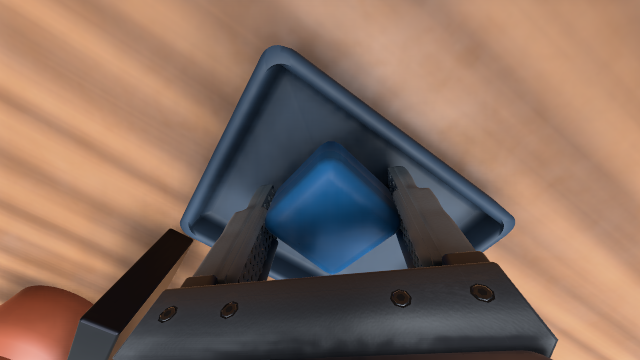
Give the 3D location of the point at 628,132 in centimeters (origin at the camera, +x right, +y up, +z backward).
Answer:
(18.8, 2.9, -14.4)

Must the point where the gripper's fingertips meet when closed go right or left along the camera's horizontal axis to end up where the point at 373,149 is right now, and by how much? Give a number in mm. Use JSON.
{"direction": "right", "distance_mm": 26}

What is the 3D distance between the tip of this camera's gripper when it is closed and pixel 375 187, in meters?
0.039

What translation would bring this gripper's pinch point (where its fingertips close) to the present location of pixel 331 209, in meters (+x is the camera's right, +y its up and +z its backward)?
(-0.002, -0.004, 0.042)

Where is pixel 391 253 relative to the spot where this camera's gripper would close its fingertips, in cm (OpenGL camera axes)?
(4.9, -4.9, -3.4)

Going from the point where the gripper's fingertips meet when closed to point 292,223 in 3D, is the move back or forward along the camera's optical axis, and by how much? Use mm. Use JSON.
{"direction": "back", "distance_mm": 37}

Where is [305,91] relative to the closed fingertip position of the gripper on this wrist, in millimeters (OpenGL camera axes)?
(-16, 61, 16)

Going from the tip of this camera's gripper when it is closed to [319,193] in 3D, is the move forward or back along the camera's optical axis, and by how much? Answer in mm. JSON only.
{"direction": "back", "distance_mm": 45}

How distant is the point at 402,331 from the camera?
0.049 meters

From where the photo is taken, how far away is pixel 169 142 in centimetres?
16.4

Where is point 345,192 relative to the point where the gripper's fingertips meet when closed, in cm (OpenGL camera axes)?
(0.4, 0.4, 4.6)

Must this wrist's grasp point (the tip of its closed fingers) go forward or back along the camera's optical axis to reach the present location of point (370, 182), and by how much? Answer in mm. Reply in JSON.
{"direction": "back", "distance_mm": 33}

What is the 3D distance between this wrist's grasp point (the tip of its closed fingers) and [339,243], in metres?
0.040

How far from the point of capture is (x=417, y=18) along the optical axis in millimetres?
125

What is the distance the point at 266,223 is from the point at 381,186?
6.5 cm

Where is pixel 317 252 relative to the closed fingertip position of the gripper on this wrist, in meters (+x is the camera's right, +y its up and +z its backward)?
(-0.009, -0.028, 0.029)

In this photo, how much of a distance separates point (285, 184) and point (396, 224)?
63 millimetres

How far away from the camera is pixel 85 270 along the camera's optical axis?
230 mm

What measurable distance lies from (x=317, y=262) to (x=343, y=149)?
0.205ft

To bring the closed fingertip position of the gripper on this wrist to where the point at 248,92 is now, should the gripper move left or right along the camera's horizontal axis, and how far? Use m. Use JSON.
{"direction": "left", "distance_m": 0.044}
